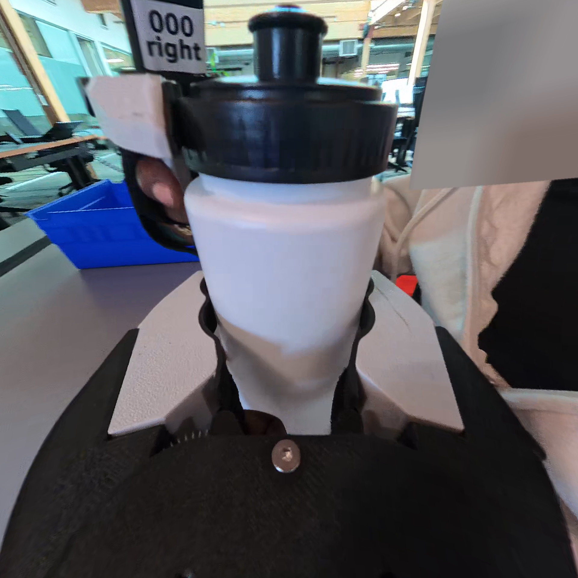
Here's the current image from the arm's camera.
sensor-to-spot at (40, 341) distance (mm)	287
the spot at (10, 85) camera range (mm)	3882
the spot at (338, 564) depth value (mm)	37
